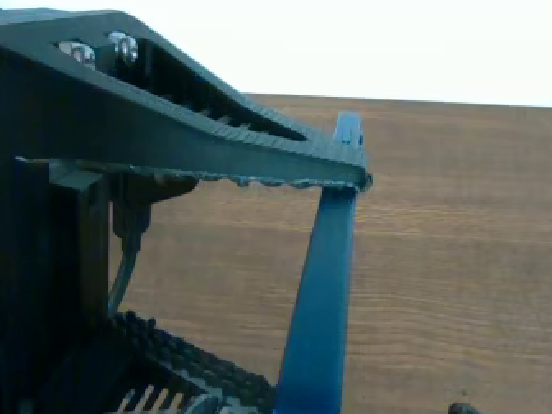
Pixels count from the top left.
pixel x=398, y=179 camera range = 45.4 centimeters.
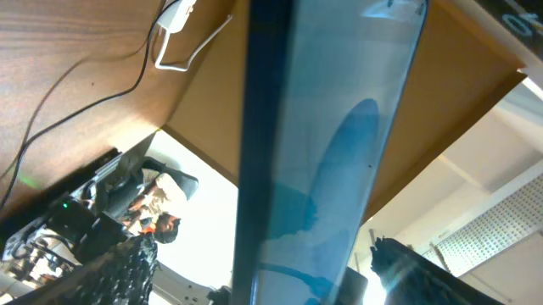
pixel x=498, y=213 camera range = 199.8 centimeters.
